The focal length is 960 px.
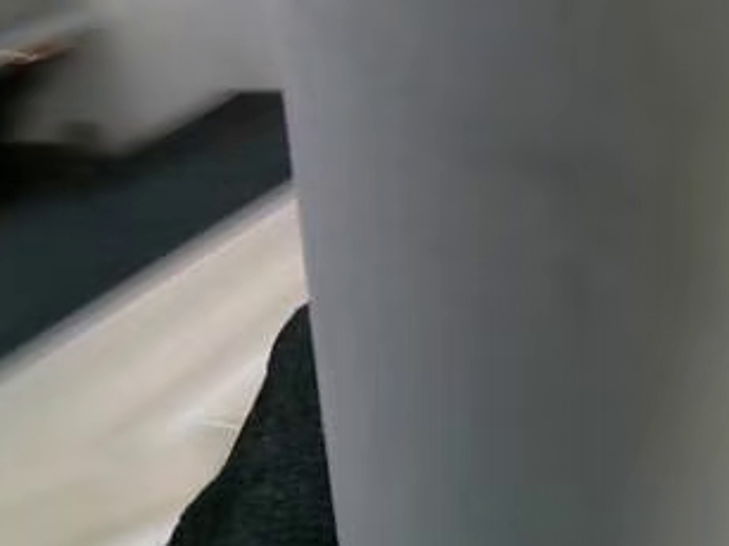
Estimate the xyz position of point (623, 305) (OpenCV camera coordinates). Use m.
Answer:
(0.015, 0.002, 0.054)

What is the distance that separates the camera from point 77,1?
93.0 cm

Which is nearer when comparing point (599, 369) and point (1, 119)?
point (599, 369)

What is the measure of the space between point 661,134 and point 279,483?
35mm

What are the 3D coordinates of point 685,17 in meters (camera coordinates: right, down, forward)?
(0.017, -0.013, 0.048)

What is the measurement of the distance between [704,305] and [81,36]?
95.1 centimetres

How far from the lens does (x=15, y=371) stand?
425 millimetres

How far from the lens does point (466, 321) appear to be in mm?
57

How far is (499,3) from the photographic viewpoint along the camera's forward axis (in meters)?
0.05

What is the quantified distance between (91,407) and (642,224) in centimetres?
38.1

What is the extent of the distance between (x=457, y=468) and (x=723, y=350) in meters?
0.02

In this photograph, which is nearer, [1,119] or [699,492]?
[699,492]

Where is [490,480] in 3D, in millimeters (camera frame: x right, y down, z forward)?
(7, 12, 56)

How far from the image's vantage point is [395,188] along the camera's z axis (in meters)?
0.06

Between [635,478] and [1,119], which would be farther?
[1,119]

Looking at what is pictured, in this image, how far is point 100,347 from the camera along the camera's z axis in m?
0.44

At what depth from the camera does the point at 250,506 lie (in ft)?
0.22

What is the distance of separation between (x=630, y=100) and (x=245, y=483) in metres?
0.04

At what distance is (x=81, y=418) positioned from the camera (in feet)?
1.31

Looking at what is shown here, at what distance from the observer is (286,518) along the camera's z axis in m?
0.07
